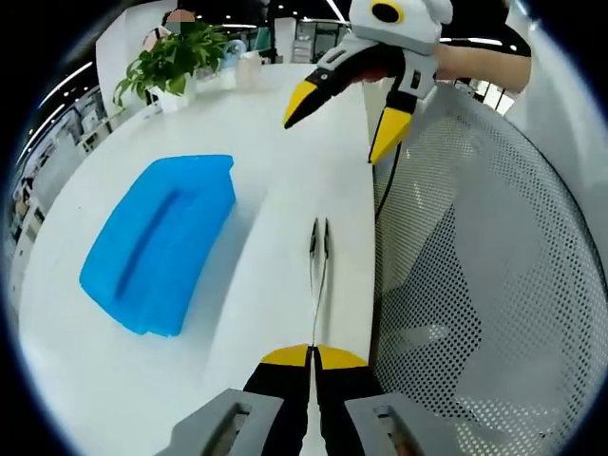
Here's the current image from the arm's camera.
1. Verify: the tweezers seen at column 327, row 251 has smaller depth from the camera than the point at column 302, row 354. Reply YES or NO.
NO.
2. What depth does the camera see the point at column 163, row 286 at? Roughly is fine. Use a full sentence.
The point at column 163, row 286 sits 11 centimeters from the camera.
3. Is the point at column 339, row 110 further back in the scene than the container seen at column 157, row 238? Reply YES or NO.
YES.
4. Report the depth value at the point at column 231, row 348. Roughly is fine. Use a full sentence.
Seen from the camera, the point at column 231, row 348 lies at a depth of 13 centimeters.
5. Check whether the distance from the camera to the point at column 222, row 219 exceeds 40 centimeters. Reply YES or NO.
NO.
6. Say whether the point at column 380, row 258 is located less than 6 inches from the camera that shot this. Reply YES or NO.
NO.
